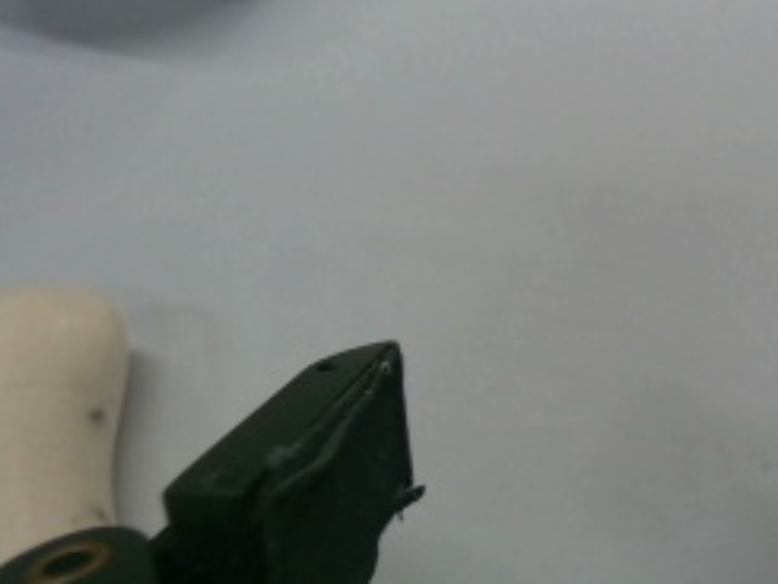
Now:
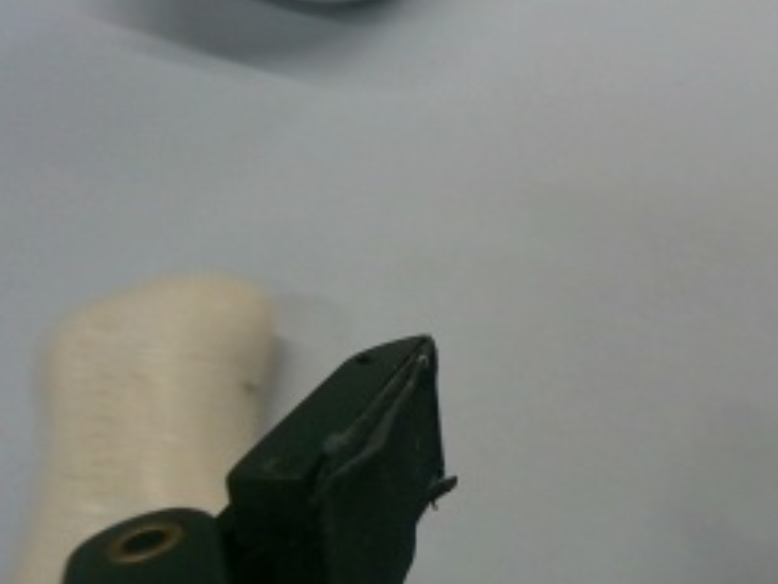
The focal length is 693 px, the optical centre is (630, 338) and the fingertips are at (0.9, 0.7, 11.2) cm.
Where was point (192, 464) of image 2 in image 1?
[11, 513]
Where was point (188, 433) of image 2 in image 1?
[9, 475]
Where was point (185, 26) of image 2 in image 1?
[32, 12]
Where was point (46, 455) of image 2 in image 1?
out of view
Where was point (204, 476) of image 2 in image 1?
[28, 525]
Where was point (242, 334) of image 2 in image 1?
[87, 354]
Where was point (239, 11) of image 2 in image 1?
out of view
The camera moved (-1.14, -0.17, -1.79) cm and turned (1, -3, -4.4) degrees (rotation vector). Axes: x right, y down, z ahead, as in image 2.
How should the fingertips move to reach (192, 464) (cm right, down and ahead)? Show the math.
Same point in image 1: (11, 513)
Lens distortion: small
Corrected for the turn = (11, 513) rotated by (-1, 3, 4.4) degrees = (60, 473)
Parallax in x = 60 - 192 = -132 px
Pixels from centre = 60 - 630 = -570 px
Depth = (focal length · move right - pixels from centre · move ahead) / parallax = (693 · (-1.14) - (-570) · (-1.79)) / (-132) = (-790.02 - 1020.3) / (-132) = -1810.32 / (-132) = 13.7 cm
Right of the camera = (x - centre x) · depth / focal length = (192 - 630) · 13.7 / 693 = -8.7 cm
Down from the camera = (y - centre y) · depth / focal length = (464 - 338) · 13.7 / 693 = 2.5 cm
From the fingertips = (right, down, depth) - fingertips = (-8.7, 2.5, 13.7) - (0.9, 0.7, 11.2) = (-9.6, 1.8, 2.5) cm
Is that point where the fingertips would close? no
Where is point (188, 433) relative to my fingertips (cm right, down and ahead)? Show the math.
Same point in image 1: (9, 475)
Lens distortion: small
Corrected for the turn = (9, 475) rotated by (-1, 3, 4.4) degrees = (61, 436)
Parallax in x = 61 - 188 = -127 px
Pixels from centre = 61 - 630 = -569 px
Depth = (focal length · move right - pixels from centre · move ahead) / parallax = (693 · (-1.14) - (-569) · (-1.79)) / (-127) = (-790.02 - 1018.51) / (-127) = -1808.53 / (-127) = 14.2 cm
Right of the camera = (x - centre x) · depth / focal length = (188 - 630) · 14.2 / 693 = -9.1 cm
Down from the camera = (y - centre y) · depth / focal length = (433 - 338) · 14.2 / 693 = 1.9 cm
From the fingertips = (right, down, depth) - fingertips = (-9.1, 1.9, 14.2) - (0.9, 0.7, 11.2) = (-10.0, 1.2, 3.0) cm
Is that point where the fingertips would close? no
